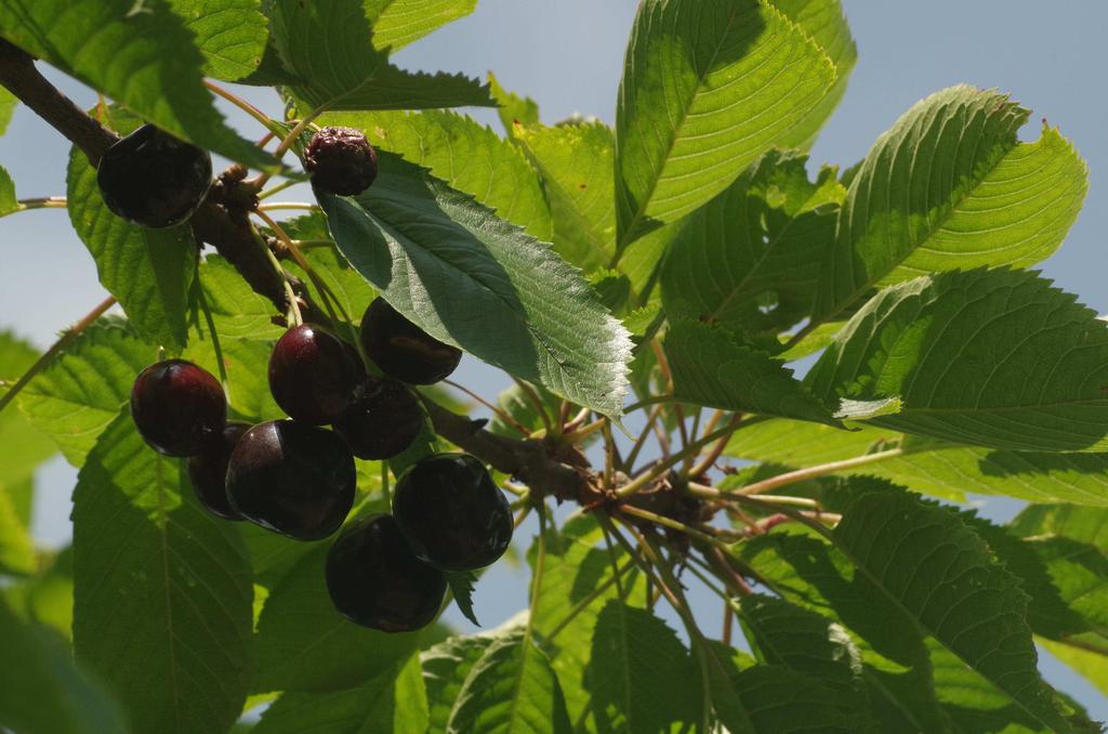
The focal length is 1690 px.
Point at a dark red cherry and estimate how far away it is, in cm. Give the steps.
Position in the image: (291, 479)
Edge pixels: (231, 455), (353, 502)
Size in the image = √((353 − 231)² + (502 − 455)²) = 131 px
Actual size ≈ 2.1 cm
Distance = focal length × actual size / size in the image = 1690 × 2.1 / 131 = 27.1 cm
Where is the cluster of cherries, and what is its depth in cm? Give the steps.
Position in the image: (318, 400)
Edge pixels: (141, 129), (437, 607)
Size in the image = √((437 − 141)² + (607 − 129)²) = 562 px
Actual size ≈ 9.4 cm
Distance = focal length × actual size / size in the image = 1690 × 9.4 / 562 = 28.3 cm
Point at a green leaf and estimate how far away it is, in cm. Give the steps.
Position in the image: (480, 284)
Edge pixels: (317, 193), (623, 381)
Size in the image = √((623 − 317)² + (381 − 193)²) = 359 px
Actual size ≈ 5.5 cm
Distance = focal length × actual size / size in the image = 1690 × 5.5 / 359 = 25.9 cm
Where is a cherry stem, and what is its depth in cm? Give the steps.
Position in the image: (307, 270)
Edge pixels: (256, 210), (347, 322)
Size in the image = √((347 − 256)² + (322 − 210)²) = 144 px
Actual size ≈ 2.5 cm
Distance = focal length × actual size / size in the image = 1690 × 2.5 / 144 = 29.3 cm
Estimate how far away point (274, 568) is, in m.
0.355
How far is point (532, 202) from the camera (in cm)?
34.2
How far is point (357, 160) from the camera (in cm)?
26.8
